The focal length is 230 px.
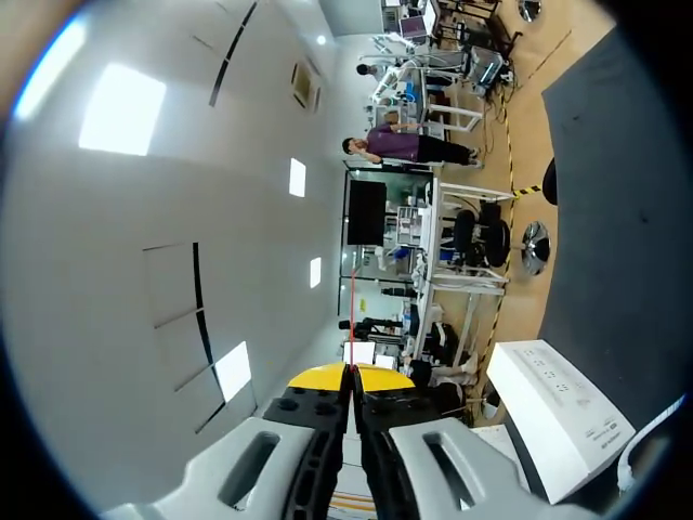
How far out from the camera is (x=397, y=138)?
2.287 metres

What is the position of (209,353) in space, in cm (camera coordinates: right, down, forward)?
(-141.2, 87.6, 181.5)

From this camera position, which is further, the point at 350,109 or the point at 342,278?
the point at 342,278

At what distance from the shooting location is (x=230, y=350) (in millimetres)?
2156

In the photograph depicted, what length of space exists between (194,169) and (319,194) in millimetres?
3230

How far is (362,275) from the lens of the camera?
5512mm

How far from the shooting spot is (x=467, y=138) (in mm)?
2621

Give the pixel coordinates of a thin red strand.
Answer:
(352,314)

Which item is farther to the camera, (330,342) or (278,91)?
(330,342)

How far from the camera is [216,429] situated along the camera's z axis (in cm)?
171.3

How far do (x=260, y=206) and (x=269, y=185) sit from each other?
33.2cm

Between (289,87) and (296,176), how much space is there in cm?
148.0

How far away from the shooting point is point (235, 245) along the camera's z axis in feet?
7.204

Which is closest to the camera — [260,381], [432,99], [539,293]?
[539,293]

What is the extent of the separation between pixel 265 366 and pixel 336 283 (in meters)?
3.250

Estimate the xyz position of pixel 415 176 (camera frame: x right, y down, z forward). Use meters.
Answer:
(1.627, -2.302, 5.437)

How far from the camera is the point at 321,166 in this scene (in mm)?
4349

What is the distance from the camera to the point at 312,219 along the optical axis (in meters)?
4.337
